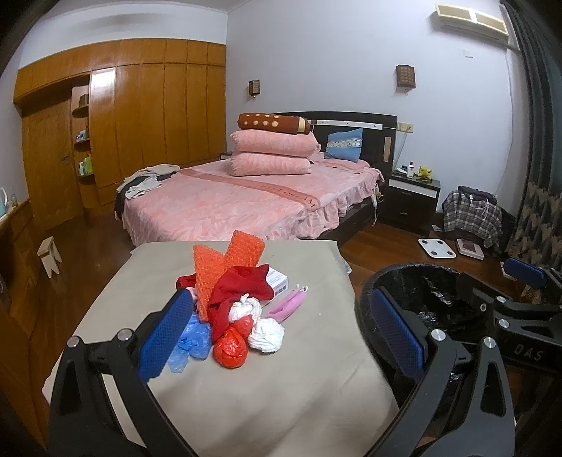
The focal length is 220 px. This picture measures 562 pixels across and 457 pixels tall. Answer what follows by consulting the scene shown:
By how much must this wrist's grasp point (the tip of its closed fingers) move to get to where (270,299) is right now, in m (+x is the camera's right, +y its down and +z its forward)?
(-0.021, 0.087, 0.239)

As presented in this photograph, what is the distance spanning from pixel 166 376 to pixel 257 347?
15.0 centimetres

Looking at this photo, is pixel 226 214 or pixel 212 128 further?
pixel 212 128

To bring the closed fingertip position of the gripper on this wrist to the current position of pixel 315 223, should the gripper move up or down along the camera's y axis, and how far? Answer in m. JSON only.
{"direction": "up", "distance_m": 0.073}

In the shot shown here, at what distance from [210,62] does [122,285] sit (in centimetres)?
383.6

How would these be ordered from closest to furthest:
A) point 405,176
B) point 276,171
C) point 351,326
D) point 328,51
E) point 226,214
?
point 351,326
point 226,214
point 276,171
point 405,176
point 328,51

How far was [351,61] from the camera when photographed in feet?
5.791

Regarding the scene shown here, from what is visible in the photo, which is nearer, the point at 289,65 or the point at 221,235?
the point at 221,235

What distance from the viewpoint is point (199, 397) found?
0.688ft

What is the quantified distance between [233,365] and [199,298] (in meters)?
0.112

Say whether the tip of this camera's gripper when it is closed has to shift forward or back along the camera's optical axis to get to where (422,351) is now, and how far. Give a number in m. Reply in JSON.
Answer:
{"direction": "back", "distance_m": 0.072}

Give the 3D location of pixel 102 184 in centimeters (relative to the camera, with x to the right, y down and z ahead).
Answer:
(-245.3, -62.4, 212.2)

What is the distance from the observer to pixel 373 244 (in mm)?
1556

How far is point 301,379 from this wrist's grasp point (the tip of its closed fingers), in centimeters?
20.9

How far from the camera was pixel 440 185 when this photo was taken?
1.676 m

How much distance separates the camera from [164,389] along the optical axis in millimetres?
208

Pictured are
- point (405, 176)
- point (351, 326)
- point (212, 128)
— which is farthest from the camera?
point (212, 128)

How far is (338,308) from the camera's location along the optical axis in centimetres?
37.2

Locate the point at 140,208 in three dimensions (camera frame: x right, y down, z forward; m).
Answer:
(-0.821, -0.129, 1.046)

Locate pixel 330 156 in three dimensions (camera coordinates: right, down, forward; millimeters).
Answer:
(478, -736, 2024)

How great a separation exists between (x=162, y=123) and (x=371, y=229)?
121.87 inches

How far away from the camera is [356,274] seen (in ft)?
4.088

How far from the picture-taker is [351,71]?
1.826 metres

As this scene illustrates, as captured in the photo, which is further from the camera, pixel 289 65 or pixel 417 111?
pixel 289 65

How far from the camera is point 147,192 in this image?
126.6cm

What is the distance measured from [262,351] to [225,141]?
3.859 meters

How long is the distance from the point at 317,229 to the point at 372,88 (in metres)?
1.793
